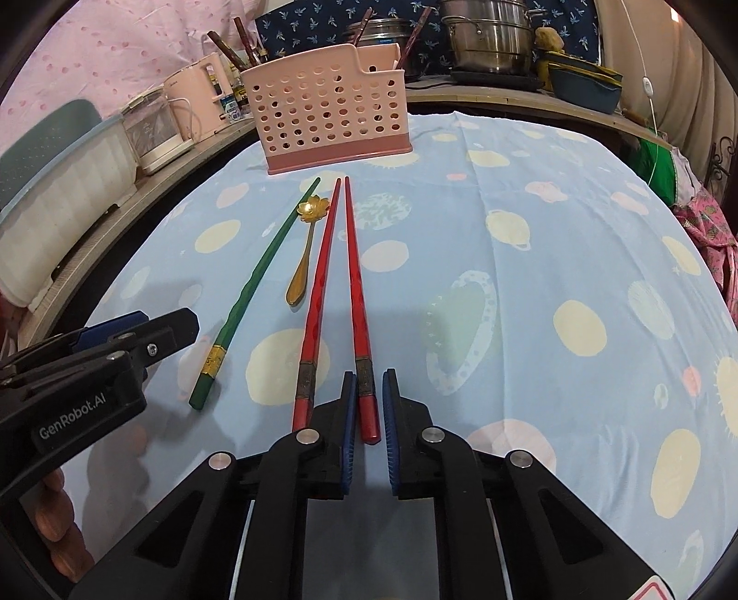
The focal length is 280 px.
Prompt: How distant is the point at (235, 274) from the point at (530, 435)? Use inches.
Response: Roughly 8.3 inches in a straight line.

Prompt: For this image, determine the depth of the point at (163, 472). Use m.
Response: Roughly 0.107 metres from the viewpoint.

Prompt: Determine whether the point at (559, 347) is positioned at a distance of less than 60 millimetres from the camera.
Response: No.

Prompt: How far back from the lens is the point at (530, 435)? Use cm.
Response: The depth is 9.8 centimetres.

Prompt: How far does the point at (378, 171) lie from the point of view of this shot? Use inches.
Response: Looks like 10.5 inches.

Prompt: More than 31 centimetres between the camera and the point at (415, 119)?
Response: Yes.

